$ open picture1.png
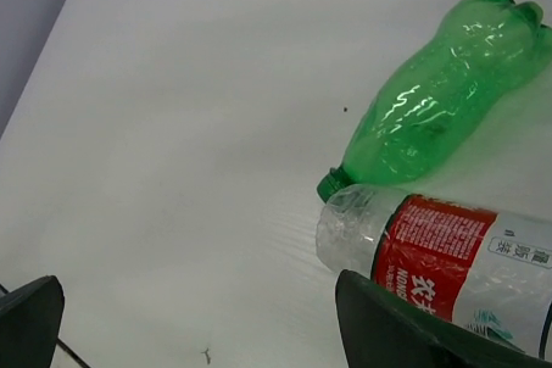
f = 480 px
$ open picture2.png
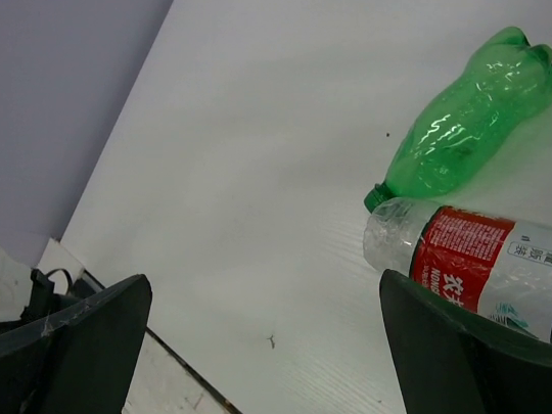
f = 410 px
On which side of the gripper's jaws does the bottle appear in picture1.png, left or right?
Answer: right
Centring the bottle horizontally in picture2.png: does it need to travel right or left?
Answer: left
